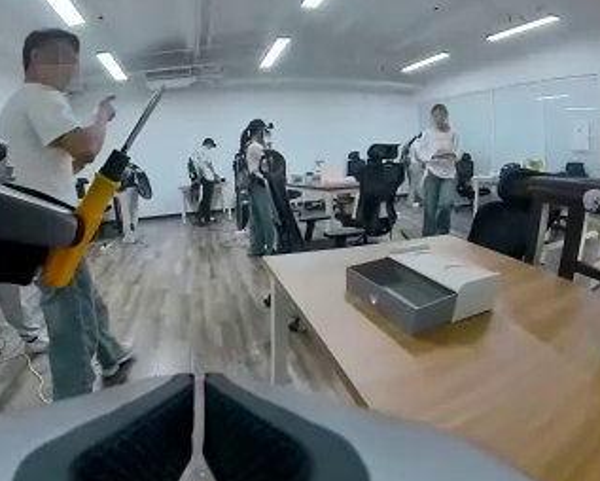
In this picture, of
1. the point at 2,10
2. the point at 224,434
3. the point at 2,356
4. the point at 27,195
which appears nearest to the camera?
the point at 224,434

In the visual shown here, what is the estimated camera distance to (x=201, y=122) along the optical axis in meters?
4.843

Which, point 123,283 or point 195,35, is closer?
point 123,283

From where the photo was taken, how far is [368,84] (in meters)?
5.749

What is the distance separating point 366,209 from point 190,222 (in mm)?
3396

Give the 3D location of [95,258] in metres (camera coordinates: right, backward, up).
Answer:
(-2.537, -2.974, -0.259)

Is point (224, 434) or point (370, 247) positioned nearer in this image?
point (224, 434)

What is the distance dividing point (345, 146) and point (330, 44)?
195.1 cm

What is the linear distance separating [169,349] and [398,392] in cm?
156.2

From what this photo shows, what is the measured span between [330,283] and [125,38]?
4753mm

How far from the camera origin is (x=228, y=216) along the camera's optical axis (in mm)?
5108

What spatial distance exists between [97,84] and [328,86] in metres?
4.521

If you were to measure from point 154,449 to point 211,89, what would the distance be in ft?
18.910

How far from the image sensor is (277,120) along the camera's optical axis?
528.8 centimetres

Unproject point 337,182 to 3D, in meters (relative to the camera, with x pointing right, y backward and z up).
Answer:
(0.453, -3.422, 0.663)

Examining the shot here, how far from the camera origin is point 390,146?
268.1 centimetres

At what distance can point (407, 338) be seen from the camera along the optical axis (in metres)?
0.544

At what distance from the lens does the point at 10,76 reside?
7.182ft

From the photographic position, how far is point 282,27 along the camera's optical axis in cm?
403.4

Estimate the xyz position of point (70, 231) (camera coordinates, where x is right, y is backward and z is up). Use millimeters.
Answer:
(-141, -140, 4)

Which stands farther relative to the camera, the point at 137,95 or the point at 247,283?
the point at 137,95

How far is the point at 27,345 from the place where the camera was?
3.981 ft

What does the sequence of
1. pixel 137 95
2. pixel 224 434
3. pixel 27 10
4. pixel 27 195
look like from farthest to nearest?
pixel 137 95 > pixel 27 10 > pixel 27 195 > pixel 224 434
